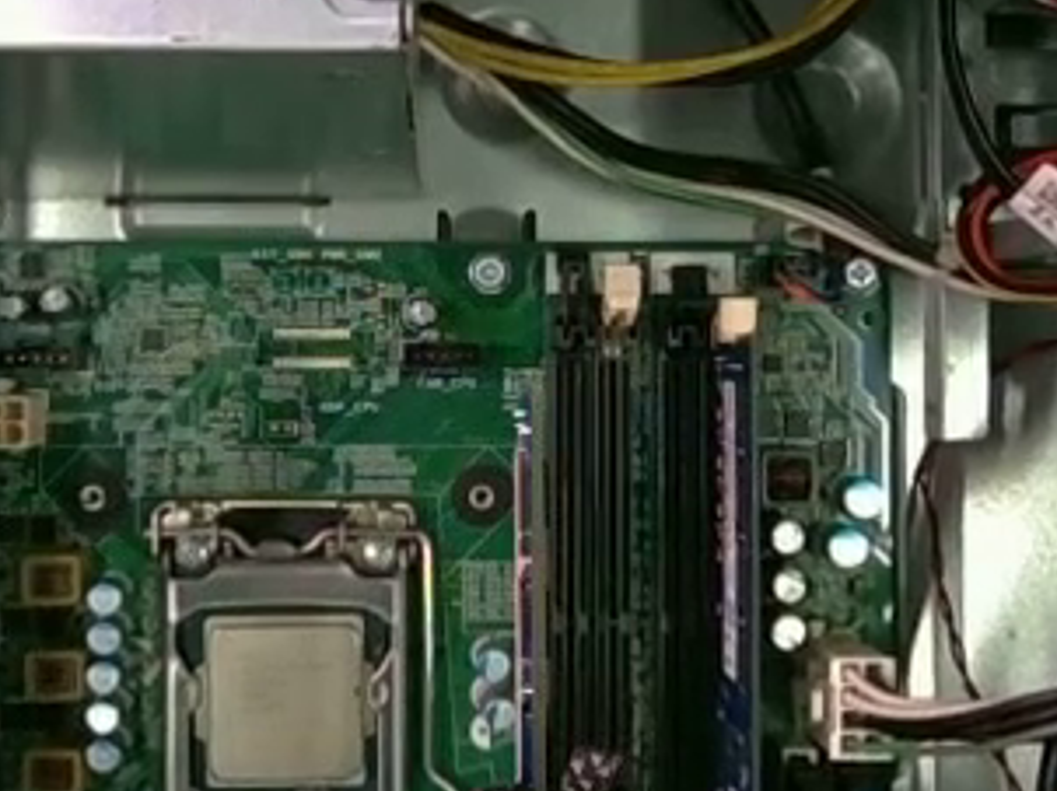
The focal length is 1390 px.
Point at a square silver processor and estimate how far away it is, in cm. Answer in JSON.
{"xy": [288, 722], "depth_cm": 26.2}
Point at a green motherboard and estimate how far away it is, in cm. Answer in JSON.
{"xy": [131, 582], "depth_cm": 26.6}
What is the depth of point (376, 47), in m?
0.130
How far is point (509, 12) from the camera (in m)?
0.284
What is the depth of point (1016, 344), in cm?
28.6
